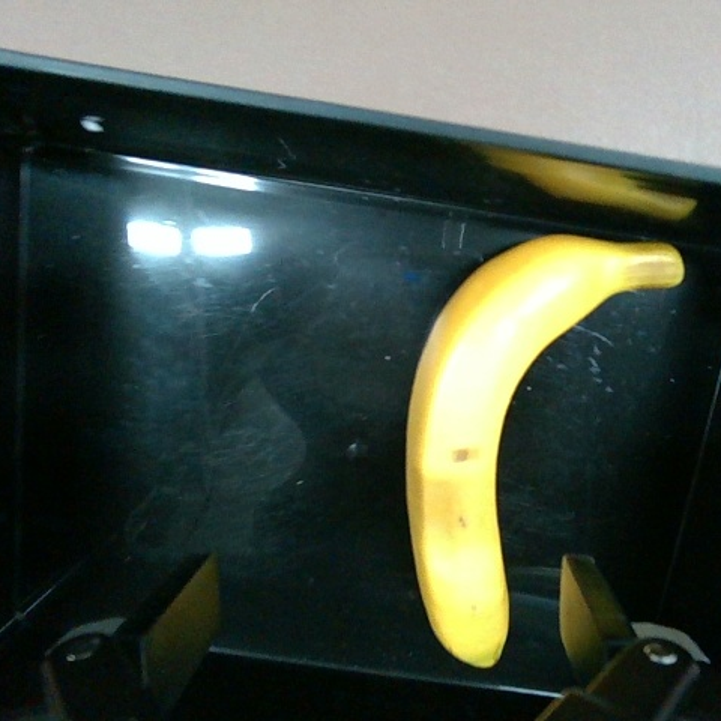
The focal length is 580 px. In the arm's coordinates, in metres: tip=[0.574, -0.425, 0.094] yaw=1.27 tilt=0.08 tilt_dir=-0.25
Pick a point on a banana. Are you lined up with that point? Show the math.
Banana: at (536, 289)
Going straight down, the gripper lands at: (402, 473)
Error right in the image ~ 0.051 m
Error up in the image ~ 0.082 m
Image right, in the arm's axes = (cos(yaw), sin(yaw)) = (cos(1.27), sin(1.27)) = (0.296, 0.955)
Image up, in the arm's axes = (-sin(yaw), cos(yaw)) = (-0.955, 0.296)
Move = error right * image right + error up * image up = 0.051 * (0.296, 0.955) + 0.082 * (-0.955, 0.296) = (-0.063, 0.073) m
Goal = tip + move = (0.574, -0.425) + (-0.063, 0.073) = (0.511, -0.352) m
Length of the move = sqrt((-0.063)**2 + 0.073**2) = 0.096 m
Lined up (within 0.02 m)? 0.096 >= 0.02, so no
